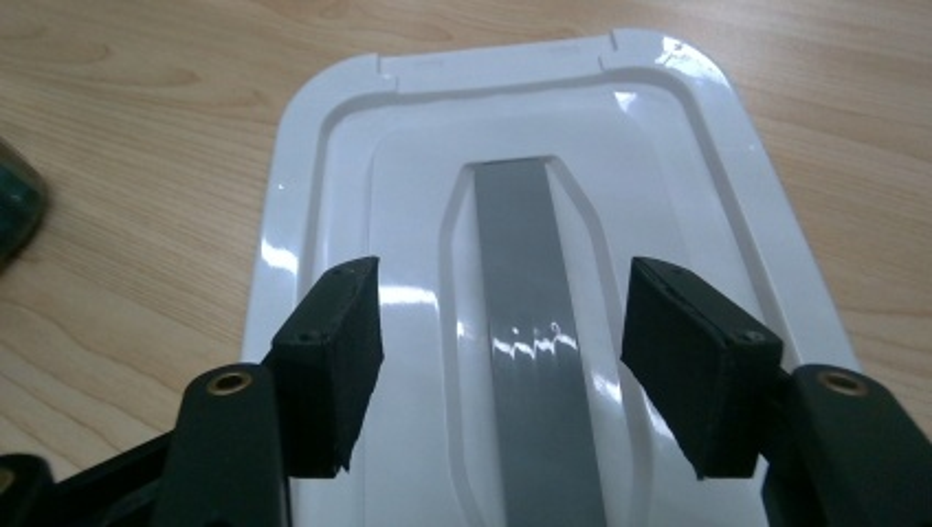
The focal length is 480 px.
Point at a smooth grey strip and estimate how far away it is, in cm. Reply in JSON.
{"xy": [539, 380], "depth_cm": 13.3}
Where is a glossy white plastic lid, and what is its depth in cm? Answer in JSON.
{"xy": [612, 104], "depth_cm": 17.7}
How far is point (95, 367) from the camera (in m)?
0.15
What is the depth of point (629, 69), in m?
0.18
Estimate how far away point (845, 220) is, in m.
0.16
